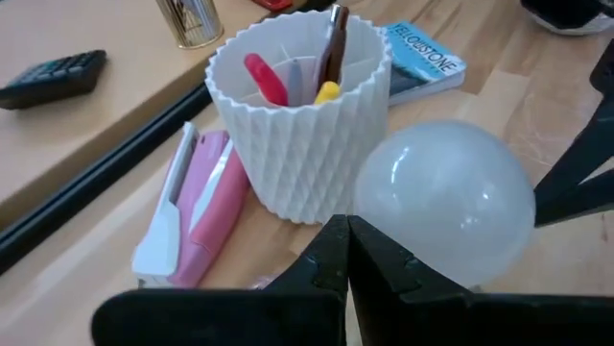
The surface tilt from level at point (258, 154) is 90°.
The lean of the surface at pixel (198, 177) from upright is 83°.
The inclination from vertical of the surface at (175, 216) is 69°.
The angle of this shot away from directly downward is 40°.
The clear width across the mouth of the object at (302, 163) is 10.9 centimeters.
